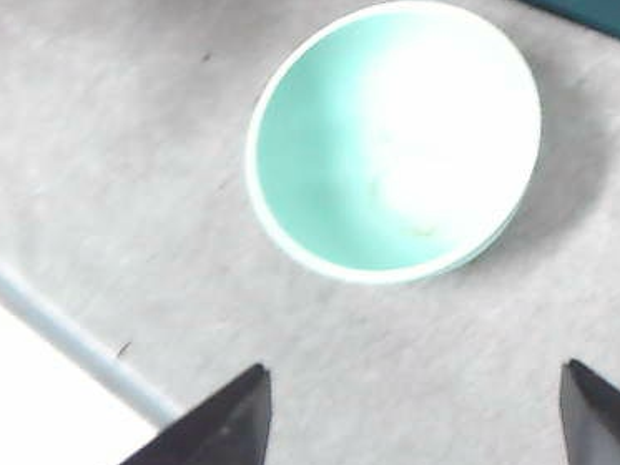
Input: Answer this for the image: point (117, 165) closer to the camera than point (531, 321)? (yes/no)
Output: No
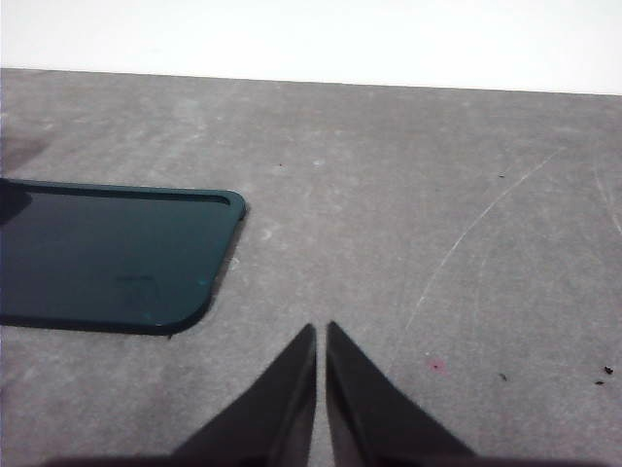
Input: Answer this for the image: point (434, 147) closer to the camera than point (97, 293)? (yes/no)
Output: No
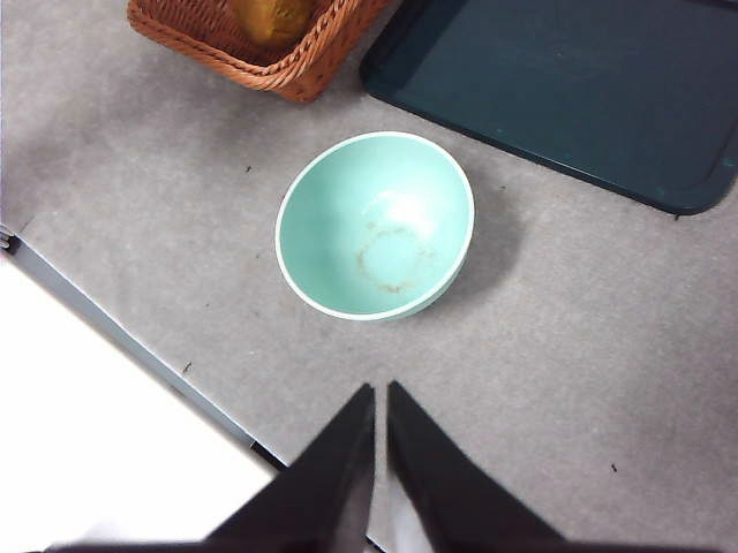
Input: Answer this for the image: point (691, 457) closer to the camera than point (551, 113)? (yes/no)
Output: Yes
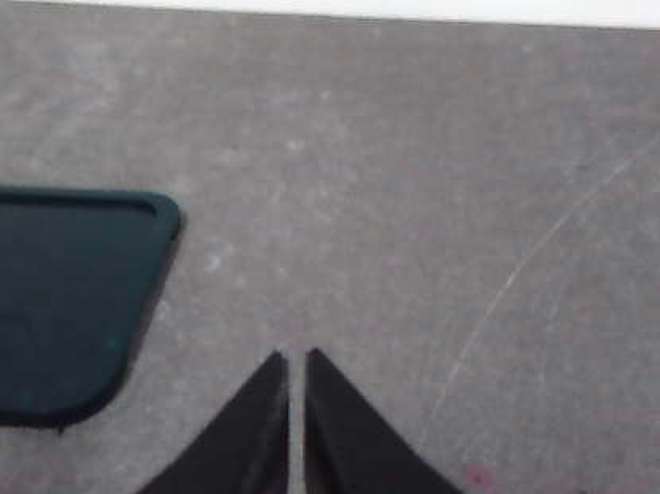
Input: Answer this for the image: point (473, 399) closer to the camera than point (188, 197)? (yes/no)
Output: Yes
